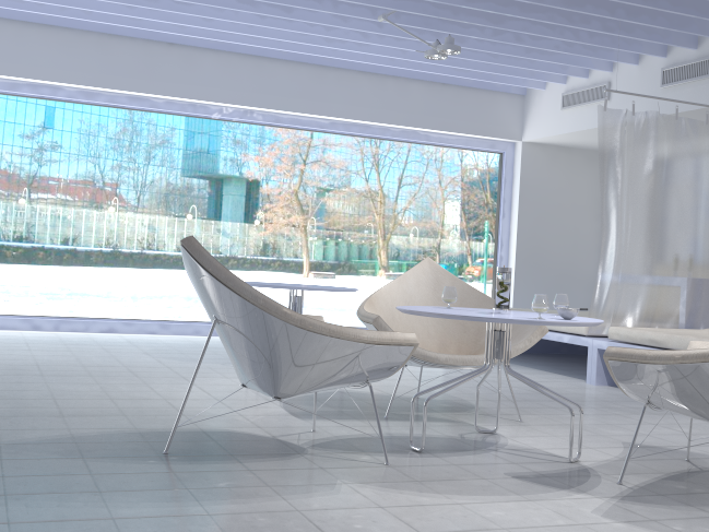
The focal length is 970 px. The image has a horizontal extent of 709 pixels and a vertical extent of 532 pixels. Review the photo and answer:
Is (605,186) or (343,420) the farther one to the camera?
(605,186)

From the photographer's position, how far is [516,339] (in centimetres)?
467

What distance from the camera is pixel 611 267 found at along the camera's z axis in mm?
6422

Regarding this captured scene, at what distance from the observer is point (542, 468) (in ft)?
11.5

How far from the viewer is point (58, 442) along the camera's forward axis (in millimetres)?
3495

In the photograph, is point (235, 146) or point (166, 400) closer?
point (166, 400)

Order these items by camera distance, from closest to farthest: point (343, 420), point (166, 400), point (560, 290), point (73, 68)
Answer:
point (343, 420)
point (166, 400)
point (73, 68)
point (560, 290)

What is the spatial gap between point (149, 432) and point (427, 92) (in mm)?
5852

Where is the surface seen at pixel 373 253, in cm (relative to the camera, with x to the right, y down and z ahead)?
(21, -14, 1076)

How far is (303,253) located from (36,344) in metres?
4.01

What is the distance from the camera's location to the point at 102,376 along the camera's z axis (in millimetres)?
5377

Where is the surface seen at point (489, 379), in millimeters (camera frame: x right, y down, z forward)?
(886, 741, 6334)

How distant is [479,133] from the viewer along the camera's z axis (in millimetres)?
9196

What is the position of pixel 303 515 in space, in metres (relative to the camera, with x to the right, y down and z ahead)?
(-0.14, 0.68, 2.69)

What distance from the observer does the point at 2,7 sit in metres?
7.31

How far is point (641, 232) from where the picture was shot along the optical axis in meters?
6.51

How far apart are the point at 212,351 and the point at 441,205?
4.59m

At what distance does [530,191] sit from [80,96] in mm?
4269

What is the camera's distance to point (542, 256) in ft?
31.1

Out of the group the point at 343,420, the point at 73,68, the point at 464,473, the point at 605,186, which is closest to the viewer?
the point at 464,473

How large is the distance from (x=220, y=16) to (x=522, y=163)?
3.54m

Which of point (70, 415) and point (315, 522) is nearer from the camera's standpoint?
point (315, 522)

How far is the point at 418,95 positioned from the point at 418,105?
92 millimetres
